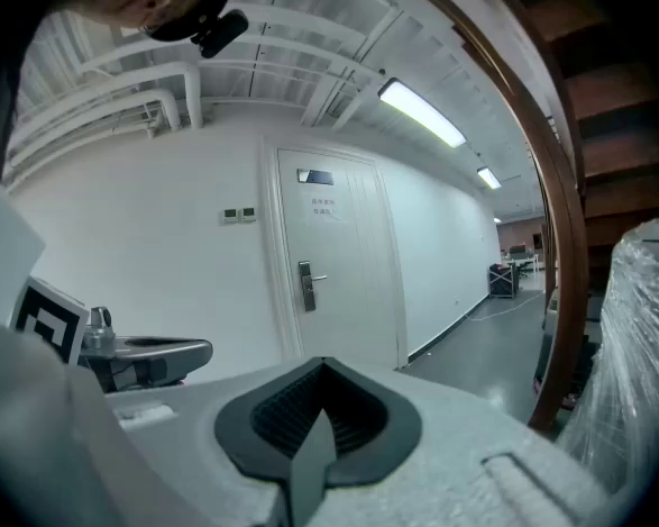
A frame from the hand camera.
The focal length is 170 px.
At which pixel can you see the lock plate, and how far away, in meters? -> 305,287, 1.1 m
